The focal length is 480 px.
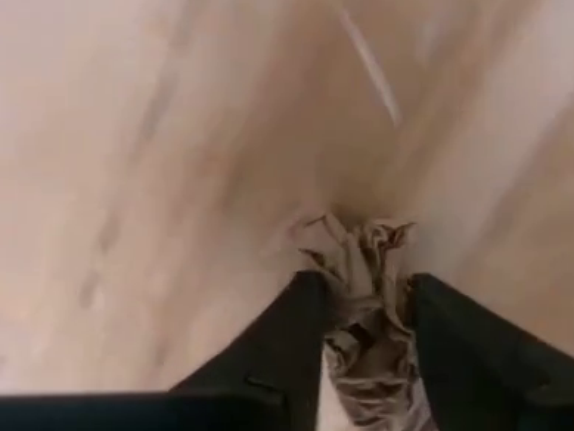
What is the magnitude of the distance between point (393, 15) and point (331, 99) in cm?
2.1

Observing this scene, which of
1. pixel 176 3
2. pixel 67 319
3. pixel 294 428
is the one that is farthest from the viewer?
pixel 67 319

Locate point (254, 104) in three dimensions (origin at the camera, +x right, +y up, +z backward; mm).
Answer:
(-7, 24, -105)

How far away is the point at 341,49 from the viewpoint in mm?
99

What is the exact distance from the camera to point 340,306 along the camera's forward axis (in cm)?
11.0

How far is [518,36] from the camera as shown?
94mm

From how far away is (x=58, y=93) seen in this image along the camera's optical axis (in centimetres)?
10.8

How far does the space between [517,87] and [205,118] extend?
68mm

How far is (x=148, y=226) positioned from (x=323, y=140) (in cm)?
4.7

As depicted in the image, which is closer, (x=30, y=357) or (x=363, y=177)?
(x=363, y=177)

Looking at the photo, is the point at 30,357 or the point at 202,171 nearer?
the point at 202,171

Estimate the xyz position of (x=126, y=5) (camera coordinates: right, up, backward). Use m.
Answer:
(-0.033, 0.043, -0.100)

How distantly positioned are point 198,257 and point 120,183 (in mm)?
25

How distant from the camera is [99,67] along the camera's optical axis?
0.105m

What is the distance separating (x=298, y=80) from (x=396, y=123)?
0.023m

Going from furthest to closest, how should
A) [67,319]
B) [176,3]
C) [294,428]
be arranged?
[67,319], [176,3], [294,428]

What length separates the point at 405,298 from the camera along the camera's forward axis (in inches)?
4.26

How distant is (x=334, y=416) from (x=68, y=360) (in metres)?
0.073

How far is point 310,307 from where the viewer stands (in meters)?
0.083

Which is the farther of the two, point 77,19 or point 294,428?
point 77,19

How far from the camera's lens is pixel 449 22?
95 mm

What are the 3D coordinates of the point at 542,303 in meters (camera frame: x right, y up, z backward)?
(0.064, -0.022, -0.115)

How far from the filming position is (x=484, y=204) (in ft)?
0.353
